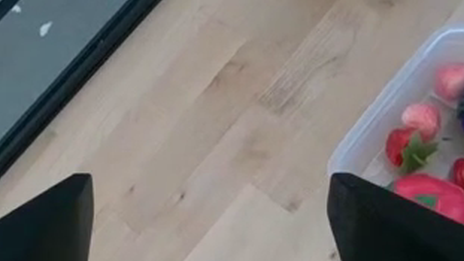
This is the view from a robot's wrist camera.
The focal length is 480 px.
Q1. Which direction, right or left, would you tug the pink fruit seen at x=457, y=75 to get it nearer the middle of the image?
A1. left

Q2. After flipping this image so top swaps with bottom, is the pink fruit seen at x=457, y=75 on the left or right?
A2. right

